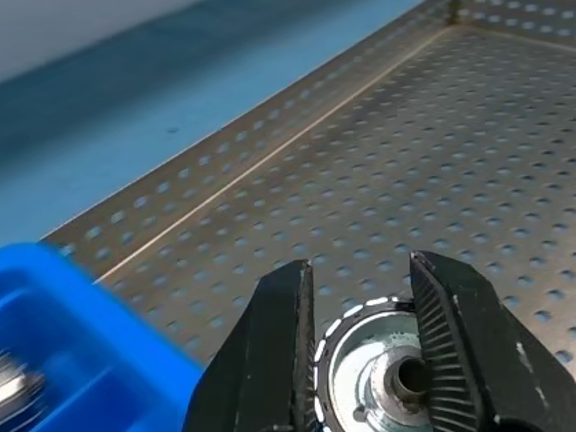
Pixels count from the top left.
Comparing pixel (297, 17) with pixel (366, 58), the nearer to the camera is pixel (366, 58).
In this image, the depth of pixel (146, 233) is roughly 11.9 inches.
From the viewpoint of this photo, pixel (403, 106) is 15.5 inches away.
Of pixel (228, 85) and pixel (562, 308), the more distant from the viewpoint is pixel (228, 85).
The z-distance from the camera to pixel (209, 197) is 13.0 inches.
